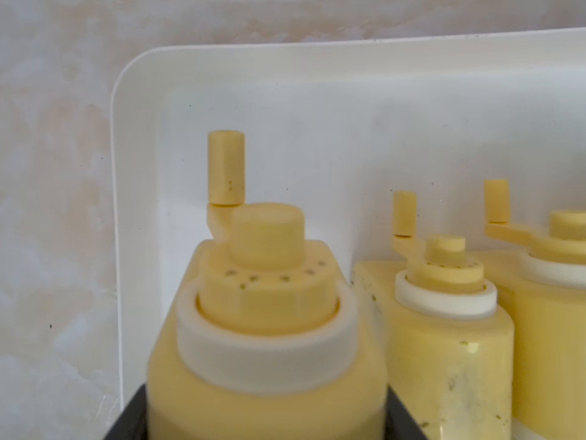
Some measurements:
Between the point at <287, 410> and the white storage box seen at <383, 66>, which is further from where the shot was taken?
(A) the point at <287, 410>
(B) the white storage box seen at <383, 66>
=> B
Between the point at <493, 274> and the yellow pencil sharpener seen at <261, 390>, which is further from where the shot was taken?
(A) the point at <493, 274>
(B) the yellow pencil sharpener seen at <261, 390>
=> A
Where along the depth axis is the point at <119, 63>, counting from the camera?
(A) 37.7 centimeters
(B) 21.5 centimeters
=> B
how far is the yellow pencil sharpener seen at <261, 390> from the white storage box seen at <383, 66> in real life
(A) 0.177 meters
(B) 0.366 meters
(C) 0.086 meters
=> A
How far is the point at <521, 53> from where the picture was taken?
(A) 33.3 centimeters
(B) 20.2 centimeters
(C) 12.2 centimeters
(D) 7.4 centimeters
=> B
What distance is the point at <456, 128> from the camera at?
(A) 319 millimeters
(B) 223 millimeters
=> B
